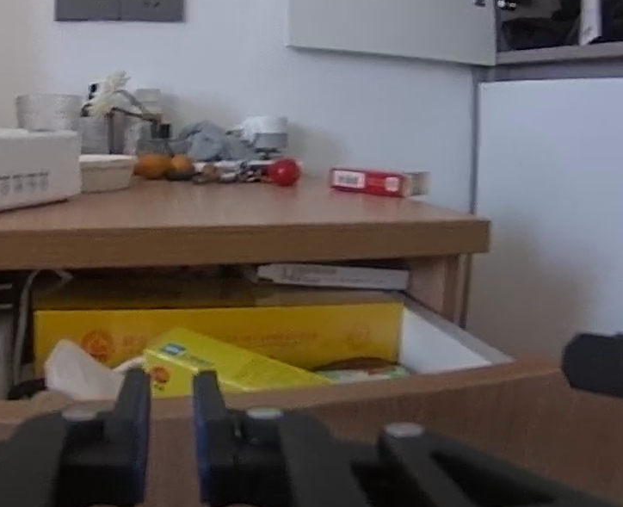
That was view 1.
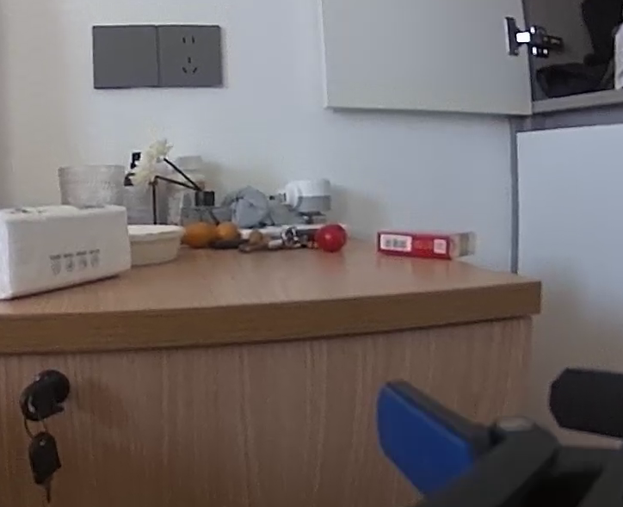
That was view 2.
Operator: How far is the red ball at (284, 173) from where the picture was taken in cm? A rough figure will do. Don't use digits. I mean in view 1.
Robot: Sixty-six centimetres
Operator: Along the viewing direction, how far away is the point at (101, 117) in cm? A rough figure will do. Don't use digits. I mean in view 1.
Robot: Seventy-three centimetres
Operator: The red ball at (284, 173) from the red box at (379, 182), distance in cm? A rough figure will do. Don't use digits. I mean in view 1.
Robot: Eleven centimetres
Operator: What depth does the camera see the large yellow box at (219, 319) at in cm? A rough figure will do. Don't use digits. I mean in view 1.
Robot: Forty-three centimetres
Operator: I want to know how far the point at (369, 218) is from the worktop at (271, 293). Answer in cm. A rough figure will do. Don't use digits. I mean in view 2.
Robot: Fifty-two centimetres
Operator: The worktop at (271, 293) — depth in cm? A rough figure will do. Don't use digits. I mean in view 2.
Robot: Forty-three centimetres
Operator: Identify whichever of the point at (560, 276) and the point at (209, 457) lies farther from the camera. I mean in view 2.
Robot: The point at (560, 276)
